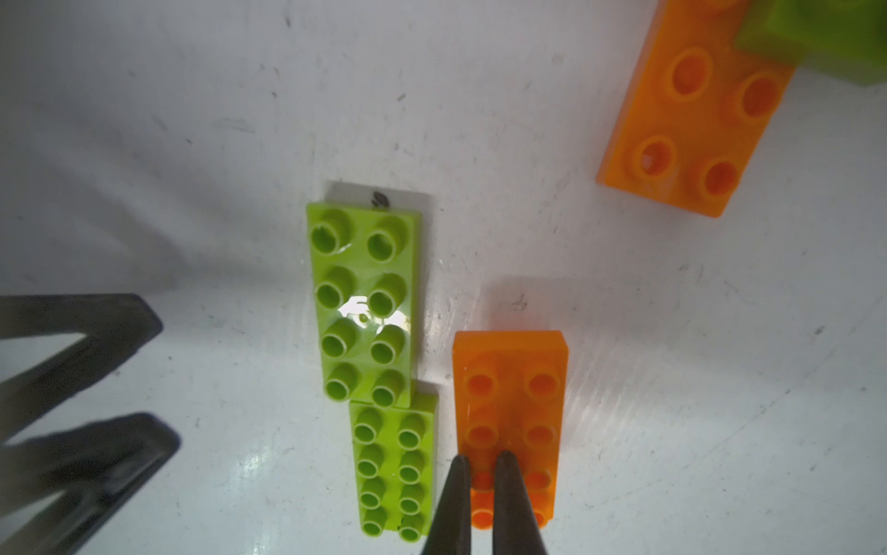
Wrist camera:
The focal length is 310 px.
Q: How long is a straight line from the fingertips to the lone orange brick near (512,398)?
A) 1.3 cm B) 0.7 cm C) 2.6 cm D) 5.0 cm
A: C) 2.6 cm
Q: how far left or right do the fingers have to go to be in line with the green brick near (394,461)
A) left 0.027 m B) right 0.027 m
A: A) left 0.027 m
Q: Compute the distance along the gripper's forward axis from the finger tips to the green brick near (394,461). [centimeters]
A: 1.4 cm
